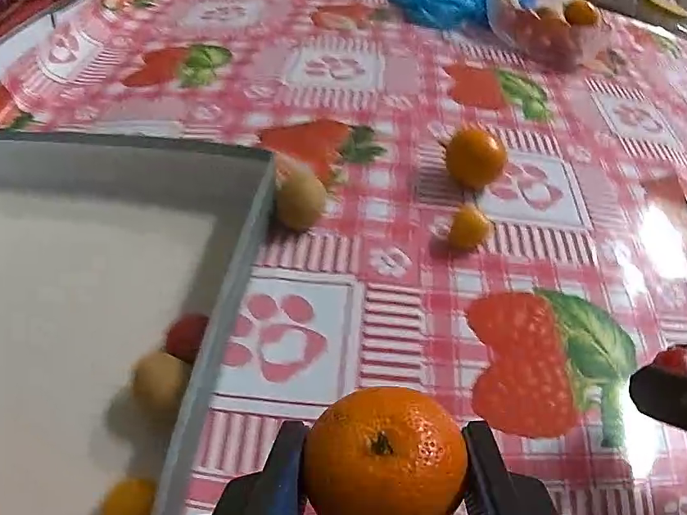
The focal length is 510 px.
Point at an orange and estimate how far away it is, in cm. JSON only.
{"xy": [382, 456], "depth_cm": 9.6}
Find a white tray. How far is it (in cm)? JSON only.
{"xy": [51, 257], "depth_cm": 21.6}
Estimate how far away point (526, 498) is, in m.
0.086
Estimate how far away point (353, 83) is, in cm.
34.4
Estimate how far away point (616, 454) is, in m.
0.189
